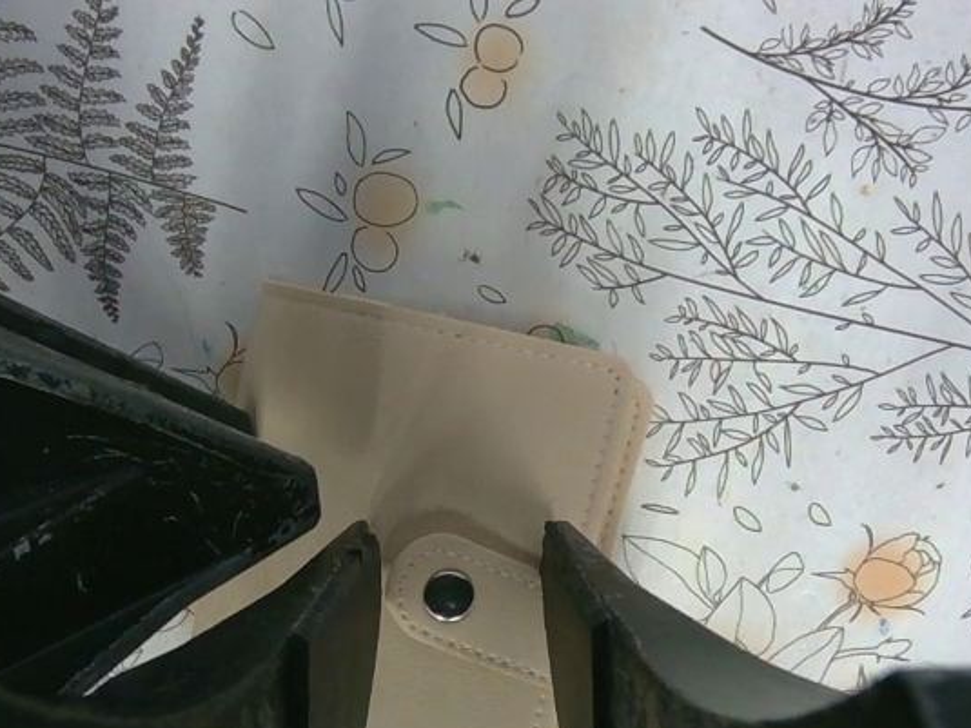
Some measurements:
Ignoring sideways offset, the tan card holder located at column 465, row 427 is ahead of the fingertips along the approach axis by 1.8 centimeters.
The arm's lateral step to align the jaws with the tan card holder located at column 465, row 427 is 0.1 centimeters to the right.
